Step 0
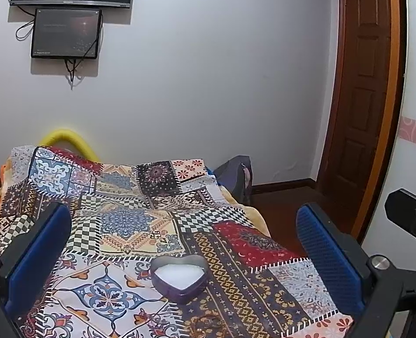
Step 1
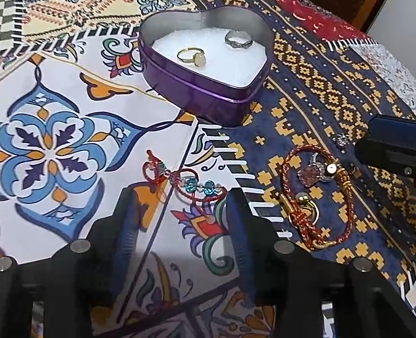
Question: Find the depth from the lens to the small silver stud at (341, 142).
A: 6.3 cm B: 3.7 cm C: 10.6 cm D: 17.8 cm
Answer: D

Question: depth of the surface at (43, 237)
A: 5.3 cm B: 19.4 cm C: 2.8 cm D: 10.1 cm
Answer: D

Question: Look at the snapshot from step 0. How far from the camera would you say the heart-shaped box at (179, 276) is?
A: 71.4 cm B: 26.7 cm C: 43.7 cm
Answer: C

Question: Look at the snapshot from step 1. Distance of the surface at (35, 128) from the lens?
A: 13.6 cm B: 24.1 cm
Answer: A

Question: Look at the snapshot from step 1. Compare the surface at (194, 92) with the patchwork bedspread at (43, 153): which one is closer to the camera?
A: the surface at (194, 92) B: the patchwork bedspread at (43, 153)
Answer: B

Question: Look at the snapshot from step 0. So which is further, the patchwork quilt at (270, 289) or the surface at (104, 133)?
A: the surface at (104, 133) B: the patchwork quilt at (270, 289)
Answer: A

